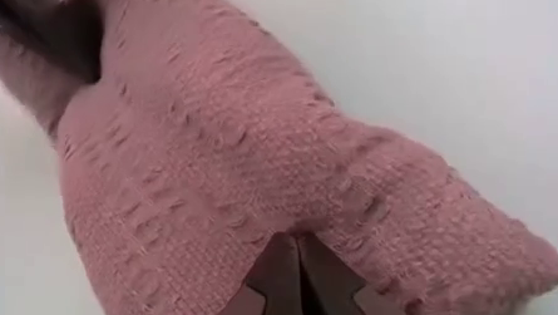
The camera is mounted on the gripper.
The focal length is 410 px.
<question>For my depth test, please say which of point x=305, y=274 and point x=58, y=239 is the farther object.</question>
<answer>Point x=58, y=239.</answer>
<question>Is point x=139, y=133 nearer than 200 mm to the camera or not? Answer yes or no.</question>
<answer>Yes.</answer>
<question>Camera-to-point x=33, y=257 range?</question>
<answer>186 mm.</answer>
<question>depth of point x=510, y=288</question>
<answer>89 mm.</answer>
<question>I want to know how far point x=138, y=18 is from the camera.</question>
<answer>167 mm.</answer>
<question>Depth reading at point x=122, y=193?</question>
<answer>140 mm.</answer>
<question>Please determine how far apart point x=58, y=239 and point x=305, y=274 are.</question>
<answer>152 mm.</answer>
